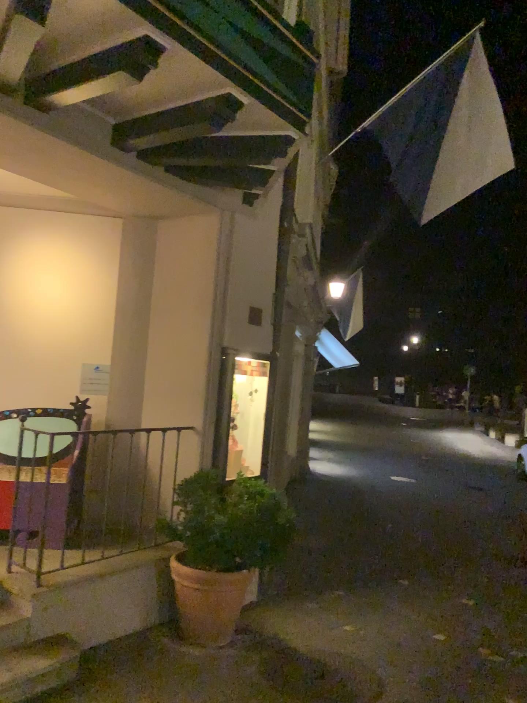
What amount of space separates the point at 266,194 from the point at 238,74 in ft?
5.86

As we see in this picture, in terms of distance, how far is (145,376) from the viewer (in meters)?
4.65

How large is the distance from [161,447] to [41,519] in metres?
0.94

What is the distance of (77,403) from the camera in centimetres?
459

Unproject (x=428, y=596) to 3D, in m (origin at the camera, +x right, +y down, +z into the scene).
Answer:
(1.38, 2.10, 4.87)

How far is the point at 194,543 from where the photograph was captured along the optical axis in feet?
11.6

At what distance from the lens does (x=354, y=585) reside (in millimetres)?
4988

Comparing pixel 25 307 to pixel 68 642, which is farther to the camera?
pixel 25 307

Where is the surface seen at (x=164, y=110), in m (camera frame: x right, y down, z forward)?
(-0.51, -1.22, 3.06)

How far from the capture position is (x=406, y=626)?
13.9 ft

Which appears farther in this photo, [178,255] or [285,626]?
[178,255]

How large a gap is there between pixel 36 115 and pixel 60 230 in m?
1.86

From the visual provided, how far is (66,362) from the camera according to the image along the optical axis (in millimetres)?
4773

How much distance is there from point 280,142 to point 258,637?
10.2ft

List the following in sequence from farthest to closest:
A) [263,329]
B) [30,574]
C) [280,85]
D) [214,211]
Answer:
1. [263,329]
2. [214,211]
3. [30,574]
4. [280,85]

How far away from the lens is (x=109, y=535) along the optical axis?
434 centimetres

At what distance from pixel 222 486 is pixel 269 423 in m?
0.94

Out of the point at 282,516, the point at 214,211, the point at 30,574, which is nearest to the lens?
the point at 30,574

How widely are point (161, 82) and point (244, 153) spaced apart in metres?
0.78

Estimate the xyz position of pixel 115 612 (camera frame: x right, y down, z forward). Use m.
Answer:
(-0.91, 1.66, 3.62)

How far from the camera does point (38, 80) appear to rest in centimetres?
279

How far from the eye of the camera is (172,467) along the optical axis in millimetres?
4309
